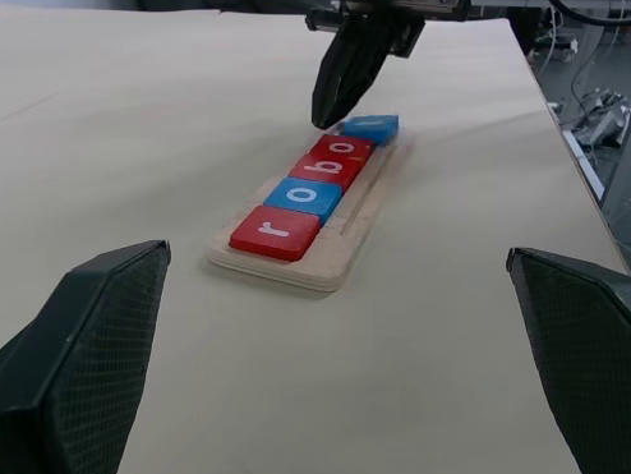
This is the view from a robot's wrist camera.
Figure out whether the spot at 344,234 or the spot at 207,184 is nearer the camera. Answer: The spot at 344,234
How far does the camera sit from the spot at 355,127? No need to be exact. Answer: 29cm
What's farther from the viewpoint: the spot at 422,173 or the spot at 120,437? Answer: The spot at 422,173
Estimate the real-world distance between the spot at 422,173 and the spot at 120,437. No need to be exact. Answer: 23cm
